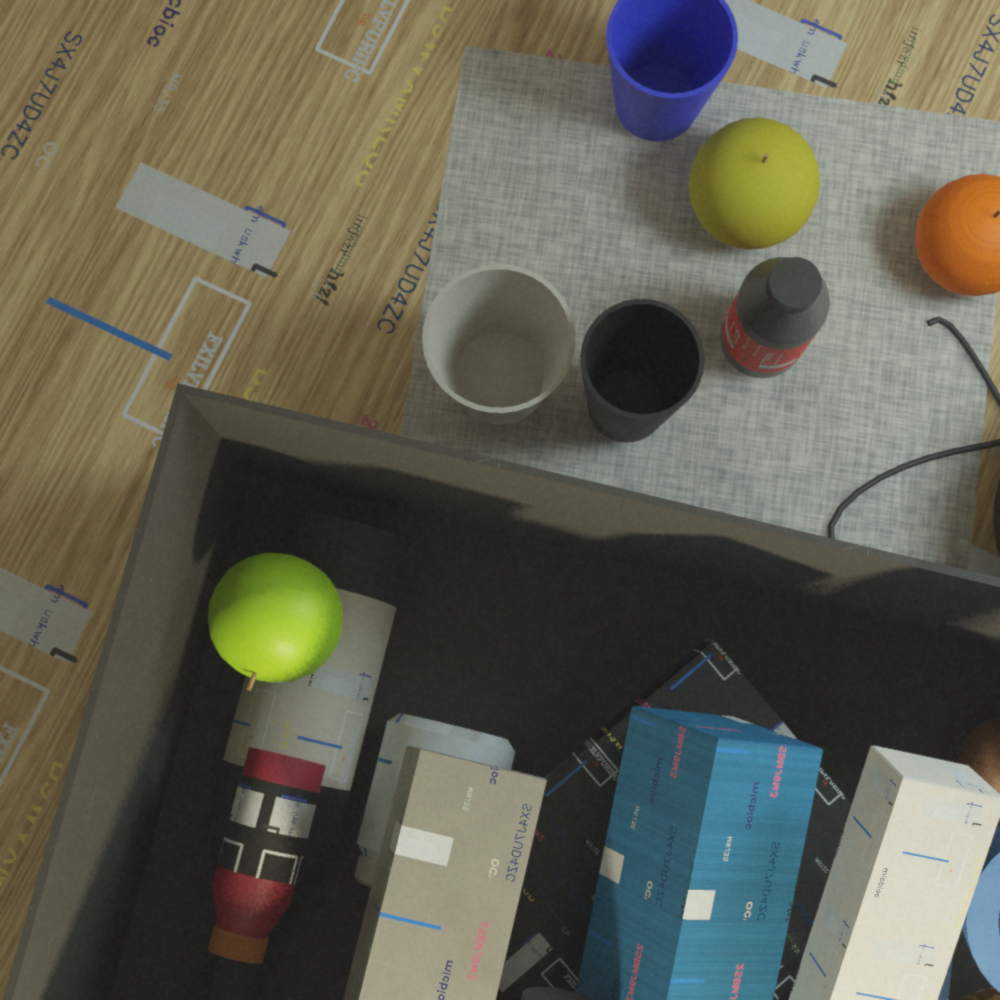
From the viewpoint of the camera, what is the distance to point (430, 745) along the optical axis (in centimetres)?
88.2

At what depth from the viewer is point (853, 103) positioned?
1029 millimetres

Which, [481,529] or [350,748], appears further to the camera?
[481,529]

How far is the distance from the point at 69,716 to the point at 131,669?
0.188 meters

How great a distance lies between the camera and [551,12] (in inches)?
40.95

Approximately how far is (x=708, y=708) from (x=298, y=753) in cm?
23.1

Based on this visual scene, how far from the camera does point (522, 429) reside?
0.993m

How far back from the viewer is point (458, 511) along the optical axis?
3.062 ft

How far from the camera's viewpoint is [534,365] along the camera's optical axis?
99.5 centimetres

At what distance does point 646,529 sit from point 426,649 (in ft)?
0.642

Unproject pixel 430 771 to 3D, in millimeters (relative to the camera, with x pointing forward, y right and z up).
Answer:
(765, -34, -133)

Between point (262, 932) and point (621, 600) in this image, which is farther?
point (621, 600)

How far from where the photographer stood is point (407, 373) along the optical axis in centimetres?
99.9

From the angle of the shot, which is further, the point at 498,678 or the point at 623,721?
the point at 498,678

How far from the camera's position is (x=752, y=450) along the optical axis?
0.990 m

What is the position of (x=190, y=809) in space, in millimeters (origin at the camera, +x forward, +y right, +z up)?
(951, -188, -188)

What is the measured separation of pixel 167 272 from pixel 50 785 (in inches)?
13.05
